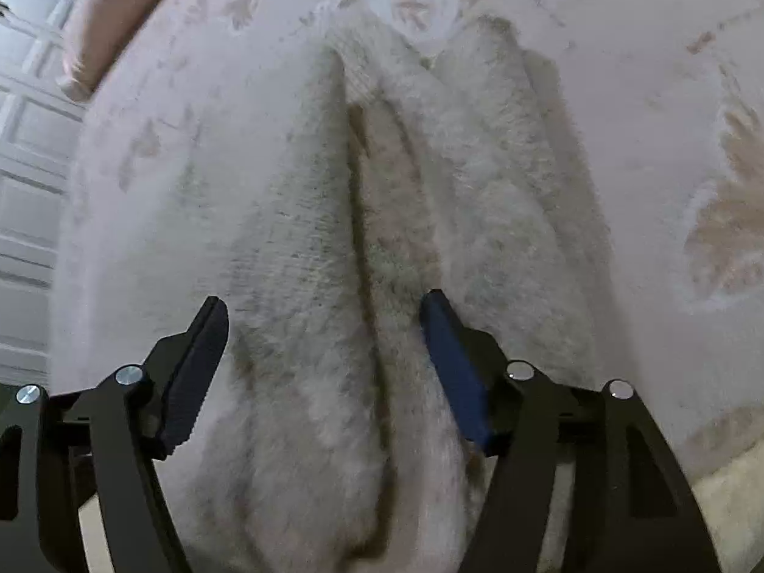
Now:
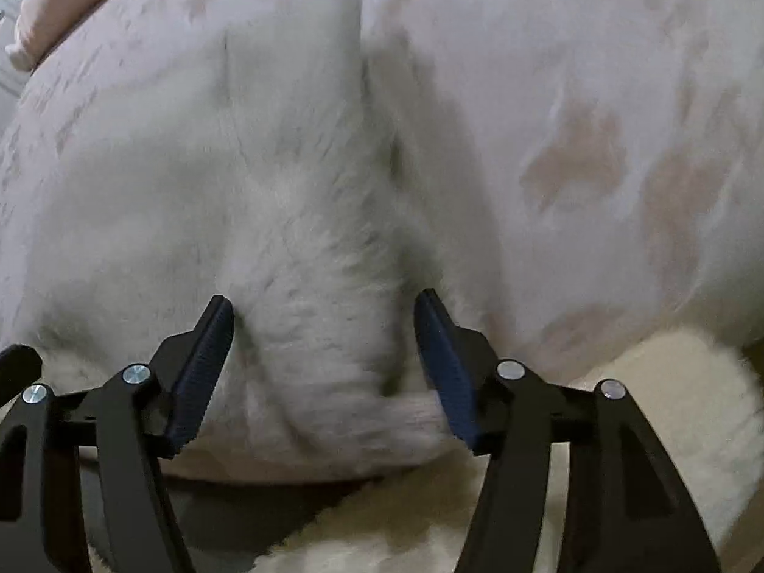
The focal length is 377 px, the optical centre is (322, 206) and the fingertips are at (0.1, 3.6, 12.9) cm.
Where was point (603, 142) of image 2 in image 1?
out of view
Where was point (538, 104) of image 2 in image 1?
[696, 105]
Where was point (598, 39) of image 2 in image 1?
[738, 2]
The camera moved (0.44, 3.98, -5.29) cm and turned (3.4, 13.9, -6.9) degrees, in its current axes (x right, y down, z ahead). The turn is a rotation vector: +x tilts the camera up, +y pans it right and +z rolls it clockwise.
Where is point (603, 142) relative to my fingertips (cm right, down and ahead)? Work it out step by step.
Same point in image 1: out of view, so can't triangulate
Estimated depth ~ 14.8 cm
Right of the camera ~ 14.1 cm
Down from the camera ~ -3.2 cm
From the fingertips = (right, down, depth) - fingertips = (14.1, -3.2, 14.8) - (0.1, 3.6, 12.9) = (14.0, -6.8, 1.9) cm
Between the fingers? no
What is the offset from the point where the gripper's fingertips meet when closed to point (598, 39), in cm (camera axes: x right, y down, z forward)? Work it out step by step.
Same point in image 1: (738, 2)
Lens distortion: too large to triangulate
Estimated depth ~ 16.7 cm
Right of the camera ~ 16.9 cm
Down from the camera ~ -10.2 cm
From the fingertips = (right, down, depth) - fingertips = (16.9, -10.2, 16.7) - (0.1, 3.6, 12.9) = (16.8, -13.8, 3.8) cm
Between the fingers? no
